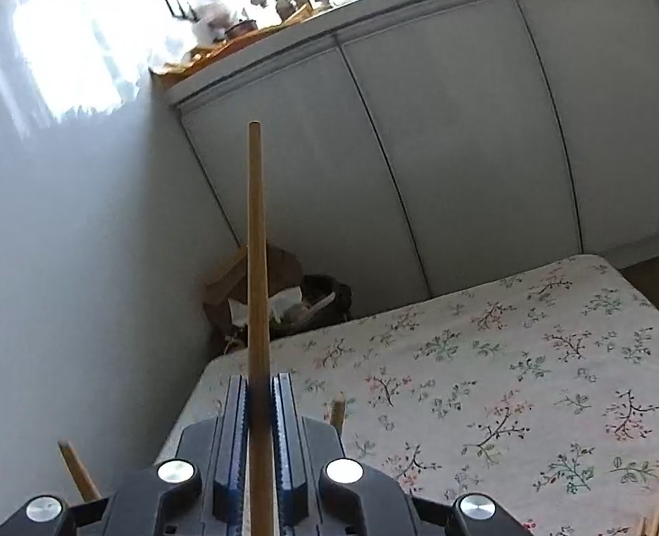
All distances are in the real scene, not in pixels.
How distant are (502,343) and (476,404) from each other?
0.088m

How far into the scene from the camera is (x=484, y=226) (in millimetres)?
908

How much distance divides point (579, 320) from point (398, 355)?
0.212 meters

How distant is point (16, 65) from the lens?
46.1 centimetres

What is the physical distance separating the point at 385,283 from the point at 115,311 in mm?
615

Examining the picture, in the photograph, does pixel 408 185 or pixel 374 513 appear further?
pixel 408 185

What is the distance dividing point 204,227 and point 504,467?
0.765 meters

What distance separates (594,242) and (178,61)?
1.137 meters

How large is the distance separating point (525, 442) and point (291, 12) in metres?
1.425

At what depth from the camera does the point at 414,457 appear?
1.112 ft

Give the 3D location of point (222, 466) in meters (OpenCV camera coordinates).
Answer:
(-0.020, 0.039, 0.076)

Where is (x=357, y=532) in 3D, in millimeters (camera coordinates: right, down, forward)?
(6, 45, 63)

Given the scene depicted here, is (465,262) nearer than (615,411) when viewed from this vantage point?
No

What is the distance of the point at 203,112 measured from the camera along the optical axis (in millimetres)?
885

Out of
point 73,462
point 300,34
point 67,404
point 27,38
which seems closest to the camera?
point 73,462

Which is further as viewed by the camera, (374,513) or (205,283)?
(205,283)

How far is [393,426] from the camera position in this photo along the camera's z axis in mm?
382

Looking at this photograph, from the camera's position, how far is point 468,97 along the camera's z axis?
801mm

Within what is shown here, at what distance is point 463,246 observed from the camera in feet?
3.067

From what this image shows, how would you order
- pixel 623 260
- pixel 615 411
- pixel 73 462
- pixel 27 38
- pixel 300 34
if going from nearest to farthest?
1. pixel 73 462
2. pixel 615 411
3. pixel 27 38
4. pixel 300 34
5. pixel 623 260

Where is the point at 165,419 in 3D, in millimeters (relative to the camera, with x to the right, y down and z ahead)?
(-254, 240, 609)

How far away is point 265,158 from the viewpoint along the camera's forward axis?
0.913 meters

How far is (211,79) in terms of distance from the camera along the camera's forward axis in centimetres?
84.3
